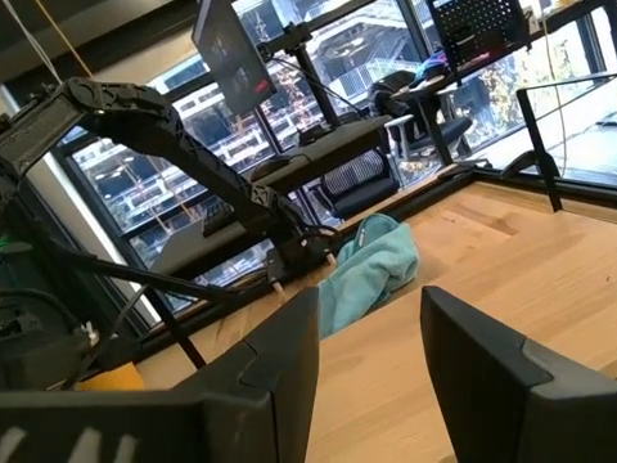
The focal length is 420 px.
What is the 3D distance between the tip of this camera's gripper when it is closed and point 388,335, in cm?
28.0

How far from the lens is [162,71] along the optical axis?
3.582 metres

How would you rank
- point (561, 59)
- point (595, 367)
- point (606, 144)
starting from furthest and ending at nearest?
point (561, 59) → point (606, 144) → point (595, 367)

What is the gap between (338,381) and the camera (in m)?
0.346

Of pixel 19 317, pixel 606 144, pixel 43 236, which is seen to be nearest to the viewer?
pixel 19 317

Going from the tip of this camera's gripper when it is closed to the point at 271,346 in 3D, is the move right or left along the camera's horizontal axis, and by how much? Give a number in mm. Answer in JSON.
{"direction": "left", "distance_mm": 24}

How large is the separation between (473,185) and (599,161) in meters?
2.600

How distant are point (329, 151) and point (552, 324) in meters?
0.900

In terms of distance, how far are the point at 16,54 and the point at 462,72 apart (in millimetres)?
3376

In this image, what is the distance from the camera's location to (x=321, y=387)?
0.350 metres

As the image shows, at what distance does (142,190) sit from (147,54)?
1144 mm

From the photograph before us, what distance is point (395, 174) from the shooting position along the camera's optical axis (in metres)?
3.291

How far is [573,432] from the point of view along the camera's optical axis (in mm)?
46

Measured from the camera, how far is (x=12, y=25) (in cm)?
334.9

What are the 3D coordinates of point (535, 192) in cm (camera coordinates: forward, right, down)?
(59.5, 33.7, -5.8)

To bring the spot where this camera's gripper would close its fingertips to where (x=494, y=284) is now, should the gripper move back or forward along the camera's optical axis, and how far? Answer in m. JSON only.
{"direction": "forward", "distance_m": 0.254}

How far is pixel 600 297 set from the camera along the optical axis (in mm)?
283

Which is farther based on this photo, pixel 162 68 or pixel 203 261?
pixel 162 68

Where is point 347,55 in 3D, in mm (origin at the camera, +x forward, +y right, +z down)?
(3548, 341, -1507)

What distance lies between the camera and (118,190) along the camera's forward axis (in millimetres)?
3747

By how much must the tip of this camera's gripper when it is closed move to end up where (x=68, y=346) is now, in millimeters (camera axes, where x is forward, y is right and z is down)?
(223, -202, 70)

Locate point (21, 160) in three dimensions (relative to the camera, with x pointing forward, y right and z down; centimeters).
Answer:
(38.0, -25.2, -6.3)

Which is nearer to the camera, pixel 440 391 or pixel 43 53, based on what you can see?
pixel 440 391

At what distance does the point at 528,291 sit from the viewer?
329 millimetres

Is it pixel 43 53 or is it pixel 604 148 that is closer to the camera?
pixel 604 148

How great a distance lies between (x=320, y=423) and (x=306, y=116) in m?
3.174

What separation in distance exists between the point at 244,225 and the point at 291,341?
0.666 metres
